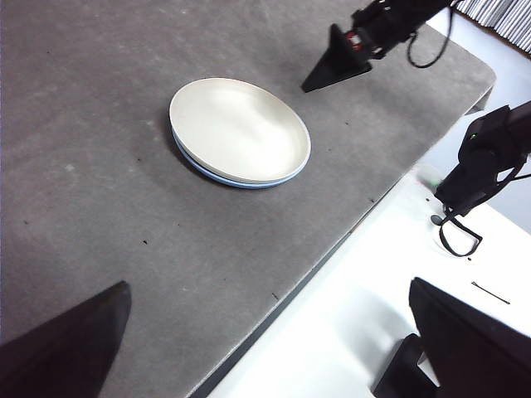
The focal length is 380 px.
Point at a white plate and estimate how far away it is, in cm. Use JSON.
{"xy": [231, 124], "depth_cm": 55.7}
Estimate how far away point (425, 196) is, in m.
0.583
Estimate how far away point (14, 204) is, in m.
0.412
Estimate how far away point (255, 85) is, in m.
0.598
